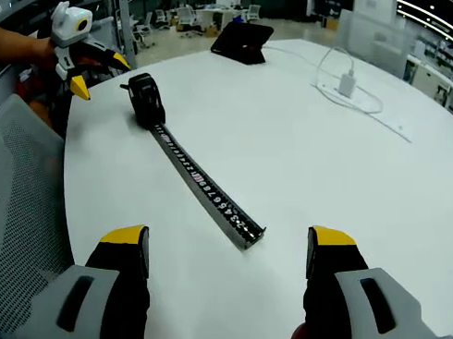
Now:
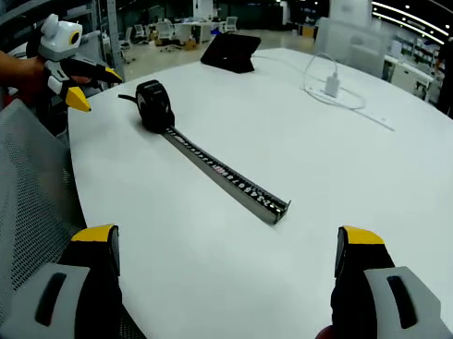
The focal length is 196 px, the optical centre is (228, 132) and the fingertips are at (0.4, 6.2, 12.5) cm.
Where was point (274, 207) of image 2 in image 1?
[248, 230]
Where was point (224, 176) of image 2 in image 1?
[200, 187]
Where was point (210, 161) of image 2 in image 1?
[190, 166]
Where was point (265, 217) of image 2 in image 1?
[237, 239]
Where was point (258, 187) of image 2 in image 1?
[234, 205]
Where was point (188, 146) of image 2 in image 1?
[172, 147]
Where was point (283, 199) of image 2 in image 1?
[259, 224]
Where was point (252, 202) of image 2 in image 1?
[225, 221]
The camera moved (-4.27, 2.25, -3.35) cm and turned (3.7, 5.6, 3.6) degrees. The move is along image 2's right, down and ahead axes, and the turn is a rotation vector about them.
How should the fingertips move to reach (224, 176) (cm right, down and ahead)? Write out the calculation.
Same point in image 1: (200, 187)
Lens distortion: small
Corrected for the turn = (200, 187) rotated by (-3.7, -5.6, -3.6) degrees = (183, 204)
Shift in x = 183 - 224 = -41 px
Pixels from centre = 183 - 228 = -45 px
Depth = (focal length * move right - pixels from centre * move ahead) / shift = (196 * (-4.27) - (-45) * (-3.35)) / (-41) = (-836.92 - 150.75) / (-41) = -987.67 / (-41) = 24.1 cm
Right of the camera = (x - centre x) * depth / focal length = (224 - 228) * 24.1 / 196 = -0.5 cm
Down from the camera = (y - centre y) * depth / focal length = (176 - 132) * 24.1 / 196 = 5.4 cm
Offset = (right, down, depth) - fingertips = (-0.5, 5.4, 24.1) - (0.4, 6.2, 12.5) = (-0.9, -0.8, 11.6) cm
Would the fingertips close on that exact spot? no
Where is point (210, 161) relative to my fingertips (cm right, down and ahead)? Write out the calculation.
Same point in image 1: (190, 166)
Lens distortion: small
Corrected for the turn = (190, 166) rotated by (-3.7, -5.6, -3.6) degrees = (172, 183)
Shift in x = 172 - 210 = -38 px
Pixels from centre = 172 - 228 = -56 px
Depth = (focal length * move right - pixels from centre * move ahead) / shift = (196 * (-4.27) - (-56) * (-3.35)) / (-38) = (-836.92 - 187.6) / (-38) = -1024.52 / (-38) = 27.0 cm
Right of the camera = (x - centre x) * depth / focal length = (210 - 228) * 27.0 / 196 = -2.5 cm
Down from the camera = (y - centre y) * depth / focal length = (161 - 132) * 27.0 / 196 = 4.0 cm
Offset = (right, down, depth) - fingertips = (-2.5, 4.0, 27.0) - (0.4, 6.2, 12.5) = (-2.9, -2.2, 14.5) cm
Would the fingertips close on that exact spot? no
